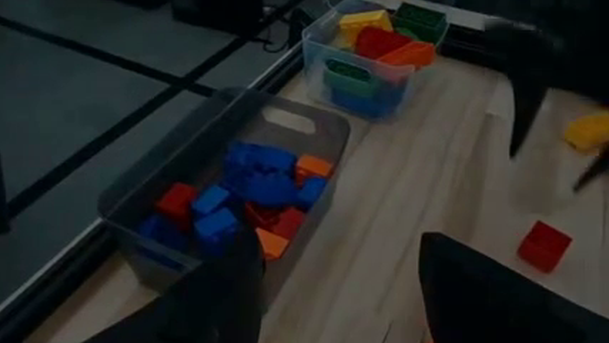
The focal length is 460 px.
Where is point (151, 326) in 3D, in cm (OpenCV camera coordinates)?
(-2.1, 2.1, 6.2)

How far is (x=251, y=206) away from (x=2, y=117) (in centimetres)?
191.7

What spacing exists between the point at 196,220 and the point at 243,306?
1.052 feet

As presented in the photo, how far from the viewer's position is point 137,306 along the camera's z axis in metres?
0.36

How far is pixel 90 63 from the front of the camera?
87.70 inches

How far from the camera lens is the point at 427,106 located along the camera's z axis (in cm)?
58.7

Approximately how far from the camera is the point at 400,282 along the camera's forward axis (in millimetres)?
389

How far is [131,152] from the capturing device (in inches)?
69.11

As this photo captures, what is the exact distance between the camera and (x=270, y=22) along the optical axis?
264.6 cm

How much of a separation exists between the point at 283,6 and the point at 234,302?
2925 millimetres

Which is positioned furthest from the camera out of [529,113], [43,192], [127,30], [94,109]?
[127,30]

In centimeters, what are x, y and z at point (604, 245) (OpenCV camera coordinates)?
(28.0, 6.9, 42.7)

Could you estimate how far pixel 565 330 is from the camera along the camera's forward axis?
2.42 inches

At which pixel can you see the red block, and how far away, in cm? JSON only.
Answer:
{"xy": [545, 245], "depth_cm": 39.5}

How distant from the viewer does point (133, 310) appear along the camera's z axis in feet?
1.18

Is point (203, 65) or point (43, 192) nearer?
point (43, 192)

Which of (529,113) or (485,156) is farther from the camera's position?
(485,156)

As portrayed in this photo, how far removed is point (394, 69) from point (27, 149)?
1684mm
